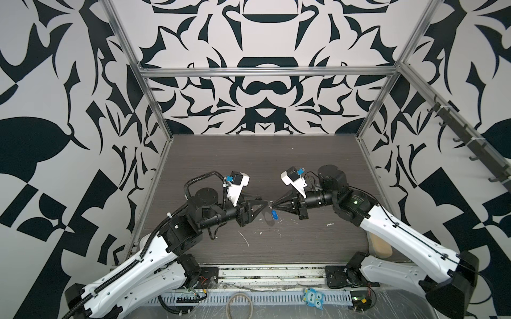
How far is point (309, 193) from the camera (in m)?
0.592
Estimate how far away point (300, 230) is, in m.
0.875
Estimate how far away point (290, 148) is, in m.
1.174
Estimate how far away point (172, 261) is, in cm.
64.3
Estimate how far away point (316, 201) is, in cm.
58.1
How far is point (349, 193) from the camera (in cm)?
56.2
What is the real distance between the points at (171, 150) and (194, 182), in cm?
87.0
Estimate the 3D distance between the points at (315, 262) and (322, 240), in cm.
9.5
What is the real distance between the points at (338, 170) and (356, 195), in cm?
8.4
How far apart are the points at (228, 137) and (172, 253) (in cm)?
84.1
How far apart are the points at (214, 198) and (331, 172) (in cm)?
31.2
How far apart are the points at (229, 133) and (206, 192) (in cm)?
80.2
